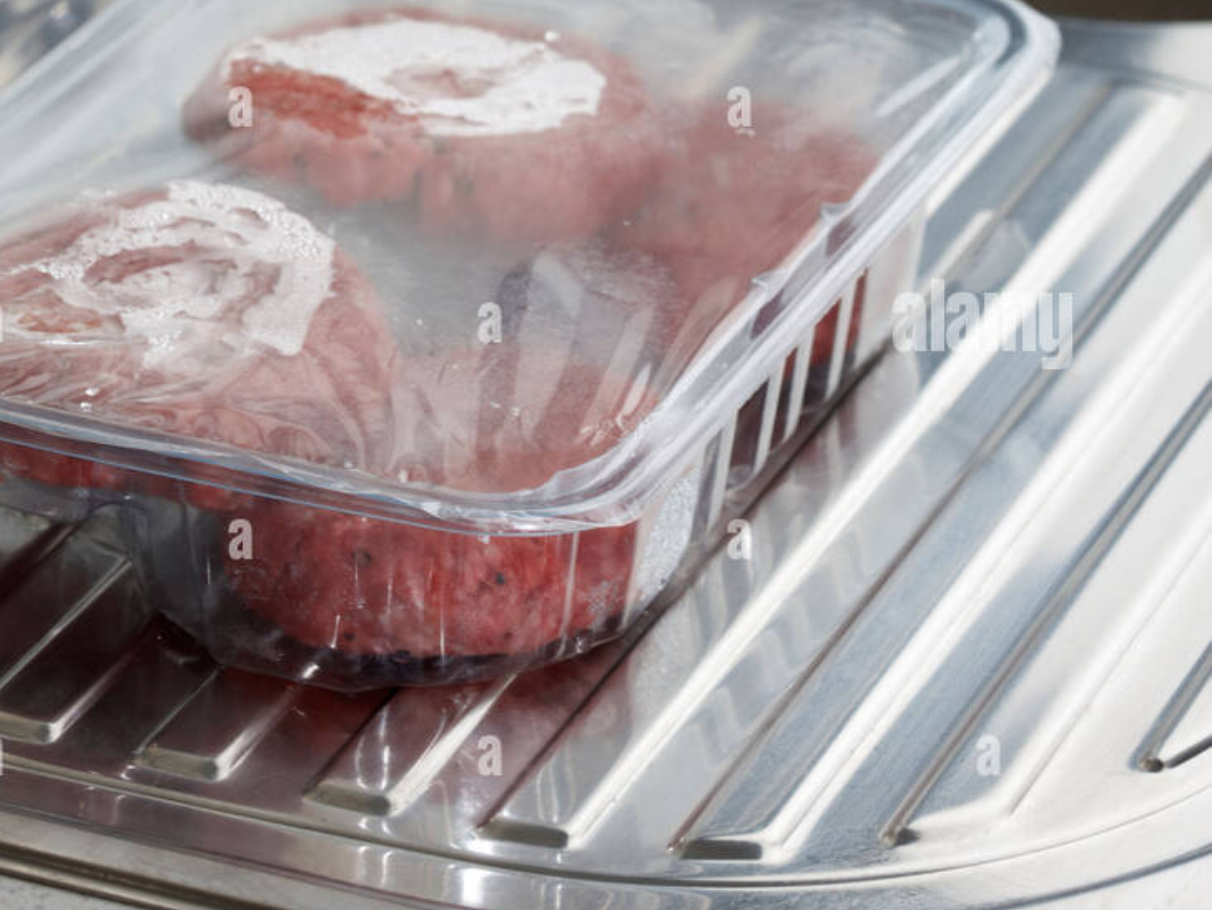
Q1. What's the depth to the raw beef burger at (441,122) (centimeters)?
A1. 86.1 cm

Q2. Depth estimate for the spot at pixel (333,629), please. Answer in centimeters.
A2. 79.9 cm

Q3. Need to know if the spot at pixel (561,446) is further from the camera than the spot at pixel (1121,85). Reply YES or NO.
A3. NO

